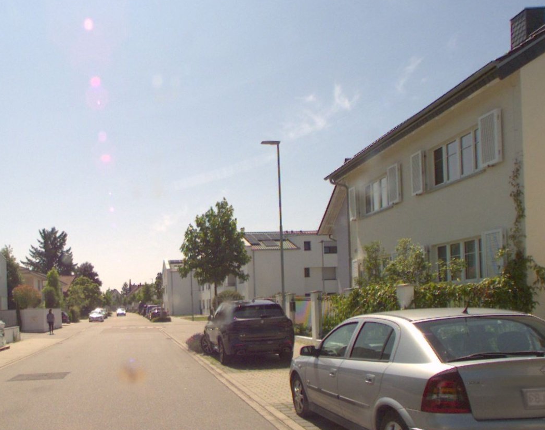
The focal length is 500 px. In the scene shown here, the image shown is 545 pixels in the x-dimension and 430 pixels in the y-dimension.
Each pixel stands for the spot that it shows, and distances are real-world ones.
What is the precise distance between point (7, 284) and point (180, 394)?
37.3 meters

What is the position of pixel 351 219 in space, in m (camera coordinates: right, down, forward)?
(2.90, 0.29, 22.60)

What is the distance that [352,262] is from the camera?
22677mm

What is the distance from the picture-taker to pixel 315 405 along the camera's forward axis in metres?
6.44

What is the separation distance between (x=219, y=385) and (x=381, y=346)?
5.75 m

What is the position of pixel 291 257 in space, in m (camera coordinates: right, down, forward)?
(1.63, 4.70, 58.07)

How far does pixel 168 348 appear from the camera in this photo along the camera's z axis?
19.2 metres

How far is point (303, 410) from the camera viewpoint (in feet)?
22.5

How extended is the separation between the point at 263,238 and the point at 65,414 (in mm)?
54196

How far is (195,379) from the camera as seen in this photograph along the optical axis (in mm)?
10665

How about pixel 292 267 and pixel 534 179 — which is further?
pixel 292 267

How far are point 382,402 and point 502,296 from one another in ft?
31.6

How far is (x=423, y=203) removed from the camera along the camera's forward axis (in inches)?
711

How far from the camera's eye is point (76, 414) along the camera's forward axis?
653 cm

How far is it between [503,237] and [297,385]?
9058 millimetres

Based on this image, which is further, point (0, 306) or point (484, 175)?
point (0, 306)

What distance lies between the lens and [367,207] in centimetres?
2207

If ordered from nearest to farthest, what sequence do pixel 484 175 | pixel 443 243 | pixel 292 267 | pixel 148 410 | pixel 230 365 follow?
1. pixel 148 410
2. pixel 230 365
3. pixel 484 175
4. pixel 443 243
5. pixel 292 267

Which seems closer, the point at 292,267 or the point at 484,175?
the point at 484,175

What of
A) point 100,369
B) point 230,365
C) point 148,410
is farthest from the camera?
point 230,365

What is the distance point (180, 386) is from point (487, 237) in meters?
9.08

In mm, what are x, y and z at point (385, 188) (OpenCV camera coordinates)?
(3753, -815, 20862)

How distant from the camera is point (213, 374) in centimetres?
1163
